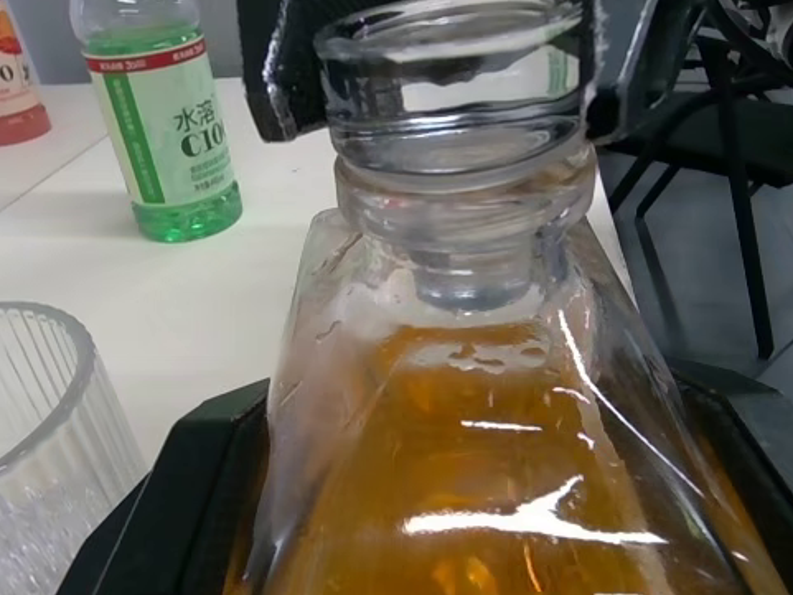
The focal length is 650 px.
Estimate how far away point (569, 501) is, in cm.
6.5
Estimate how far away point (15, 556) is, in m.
0.114
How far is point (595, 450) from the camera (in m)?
0.067
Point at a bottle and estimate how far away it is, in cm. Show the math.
Location: (136, 23)
Endpoints: (98, 93), (209, 68)
Apparent size = √((209 - 98)² + (93 - 68)²) = 114 px
Real size ≈ 5.9 cm
Distance from the camera = focal length · real size / apparent size = 650 · 5.9 / 114 = 33.6 cm
